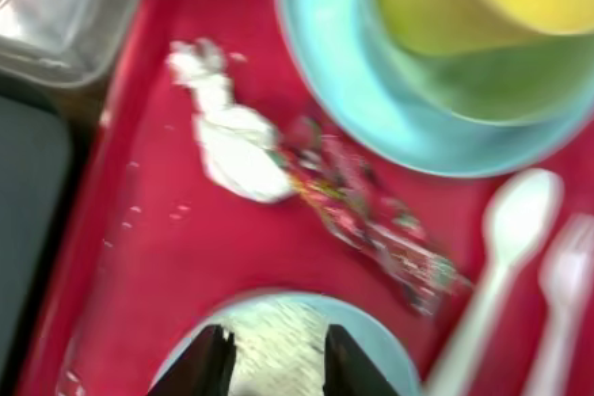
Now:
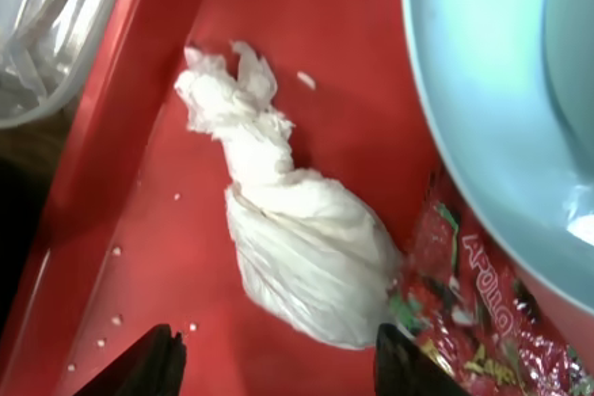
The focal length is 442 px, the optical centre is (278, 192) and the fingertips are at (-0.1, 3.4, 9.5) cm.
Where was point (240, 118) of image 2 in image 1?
[204, 76]
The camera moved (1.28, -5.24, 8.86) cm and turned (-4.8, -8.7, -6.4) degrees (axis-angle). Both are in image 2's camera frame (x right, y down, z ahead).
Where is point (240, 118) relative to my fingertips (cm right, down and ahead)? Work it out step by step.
Same point in image 1: (204, 76)
Lens distortion: small
Corrected for the turn = (204, 76) rotated by (4.8, 8.7, 6.4) degrees = (286, 33)
Parallax in y = 33 − 118 = -85 px
Pixels from centre = 33 − 192 = -159 px
Depth = (focal length × move down − pixels from centre × move ahead) / parallax = (442 × (-5.24) − (-159) × 8.86) / (-85) = (-2316.08 − (-1408.74)) / (-85) = -907.34 / (-85) = 10.7 cm
Right of the camera = (x − centre x) × depth / focal length = (240 − 278) × 10.7 / 442 = -0.9 cm
Down from the camera = (y − centre y) × depth / focal length = (118 − 192) × 10.7 / 442 = -1.8 cm
From the fingertips = (right, down, depth) − fingertips = (-0.9, -1.8, 10.7) − (-0.1, 3.4, 9.5) = (-0.8, -5.2, 1.2) cm
Between the fingers? no
